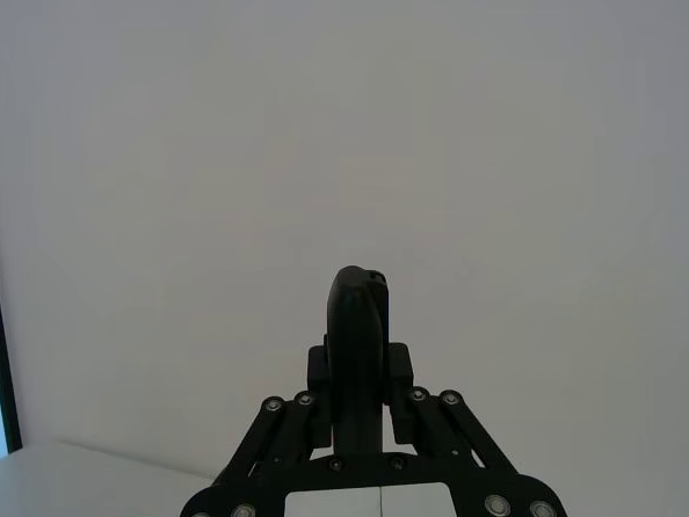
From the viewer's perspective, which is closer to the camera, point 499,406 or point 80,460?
point 499,406

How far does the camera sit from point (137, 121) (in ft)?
1.78

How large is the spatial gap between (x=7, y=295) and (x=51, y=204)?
0.20m

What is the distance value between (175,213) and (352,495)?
0.51 metres

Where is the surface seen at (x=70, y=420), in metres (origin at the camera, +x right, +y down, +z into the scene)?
(-0.431, 0.255, 0.703)

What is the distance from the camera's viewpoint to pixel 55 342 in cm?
68.0

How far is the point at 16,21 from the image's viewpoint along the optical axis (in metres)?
0.57

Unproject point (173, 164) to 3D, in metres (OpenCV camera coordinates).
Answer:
(-0.203, -0.112, 0.538)

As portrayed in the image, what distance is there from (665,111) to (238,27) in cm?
40.0

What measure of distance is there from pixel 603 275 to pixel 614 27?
0.20m

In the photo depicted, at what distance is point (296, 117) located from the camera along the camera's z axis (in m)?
0.47

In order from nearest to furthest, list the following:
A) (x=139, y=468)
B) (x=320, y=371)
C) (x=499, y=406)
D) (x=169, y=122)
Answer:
1. (x=320, y=371)
2. (x=499, y=406)
3. (x=169, y=122)
4. (x=139, y=468)

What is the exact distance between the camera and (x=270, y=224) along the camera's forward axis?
19.99 inches

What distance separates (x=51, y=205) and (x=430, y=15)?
0.55 m

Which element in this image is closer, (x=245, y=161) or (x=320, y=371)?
(x=320, y=371)

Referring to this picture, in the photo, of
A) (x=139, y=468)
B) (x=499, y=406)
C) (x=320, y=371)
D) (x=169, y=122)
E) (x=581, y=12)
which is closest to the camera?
(x=320, y=371)

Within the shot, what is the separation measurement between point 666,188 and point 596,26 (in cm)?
14.2

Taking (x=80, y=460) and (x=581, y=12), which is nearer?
(x=581, y=12)

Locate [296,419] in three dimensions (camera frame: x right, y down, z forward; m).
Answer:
(-0.015, 0.050, 0.141)

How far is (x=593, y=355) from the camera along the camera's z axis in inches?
16.12

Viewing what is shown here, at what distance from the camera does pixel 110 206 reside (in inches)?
23.10

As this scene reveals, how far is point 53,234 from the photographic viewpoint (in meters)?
0.63

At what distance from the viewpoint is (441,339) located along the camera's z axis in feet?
1.50
